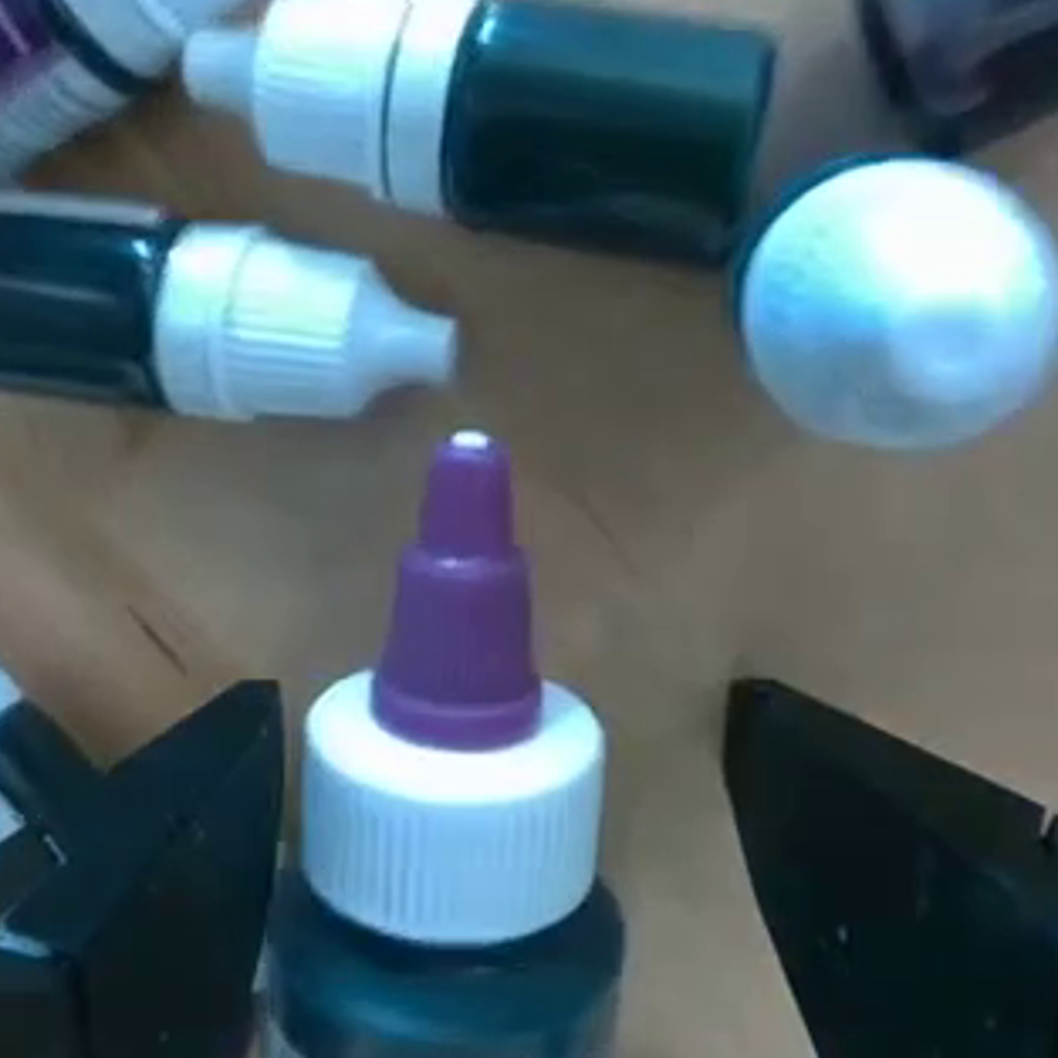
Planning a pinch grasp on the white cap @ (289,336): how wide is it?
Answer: 14 millimeters
